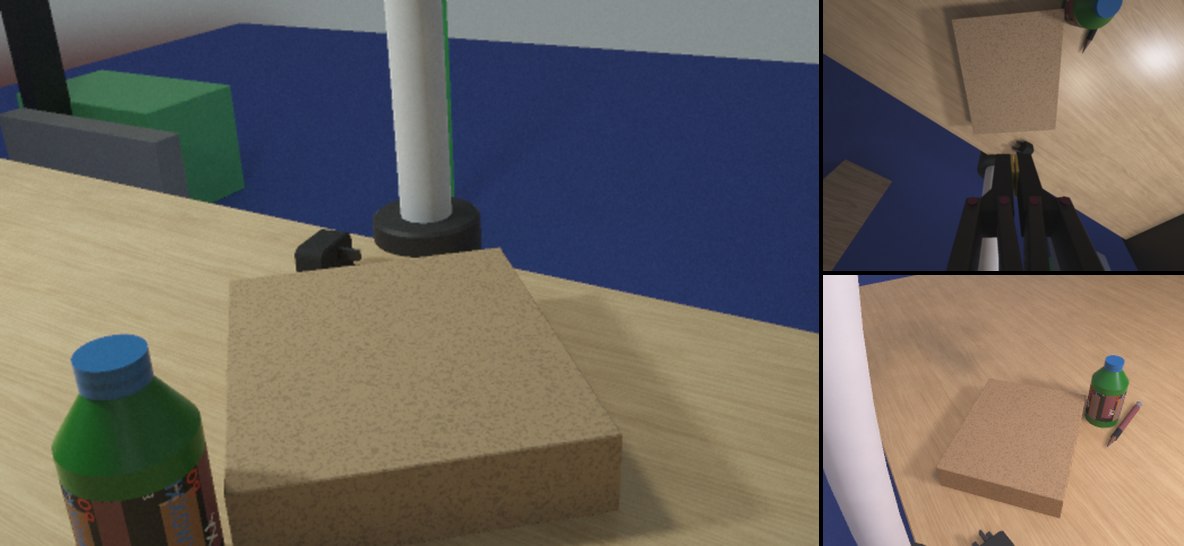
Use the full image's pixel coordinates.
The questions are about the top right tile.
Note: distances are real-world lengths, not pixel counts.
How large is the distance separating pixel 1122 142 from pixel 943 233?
231.1 centimetres

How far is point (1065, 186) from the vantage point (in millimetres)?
587

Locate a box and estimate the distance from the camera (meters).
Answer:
(1010, 69), 0.355 meters

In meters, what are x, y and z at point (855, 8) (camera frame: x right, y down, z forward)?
(-0.268, -0.229, 0.345)

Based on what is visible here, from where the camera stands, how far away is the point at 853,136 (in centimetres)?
150.5

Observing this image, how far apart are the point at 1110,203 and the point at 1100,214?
2.45 inches

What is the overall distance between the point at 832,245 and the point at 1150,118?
1.818 meters

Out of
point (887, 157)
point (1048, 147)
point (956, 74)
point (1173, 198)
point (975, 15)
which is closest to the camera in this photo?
point (975, 15)

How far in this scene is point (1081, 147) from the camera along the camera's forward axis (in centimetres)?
50.6

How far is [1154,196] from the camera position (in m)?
0.606

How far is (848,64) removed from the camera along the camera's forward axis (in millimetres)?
399

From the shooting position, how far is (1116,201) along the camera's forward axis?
0.621 metres

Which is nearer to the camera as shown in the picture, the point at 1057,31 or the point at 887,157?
the point at 1057,31

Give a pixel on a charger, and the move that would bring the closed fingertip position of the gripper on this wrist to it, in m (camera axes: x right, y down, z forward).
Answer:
(1024, 148), offset (0.045, 0.010, 0.342)

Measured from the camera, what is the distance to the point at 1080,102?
1.430 feet

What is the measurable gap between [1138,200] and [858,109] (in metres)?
1.711

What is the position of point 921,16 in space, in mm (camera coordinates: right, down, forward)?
(-150, -219, 350)

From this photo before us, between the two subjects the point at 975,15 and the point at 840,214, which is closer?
the point at 975,15

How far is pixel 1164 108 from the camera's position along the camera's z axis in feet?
1.446

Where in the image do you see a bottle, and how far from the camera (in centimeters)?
(1090, 12), 25.5 centimeters
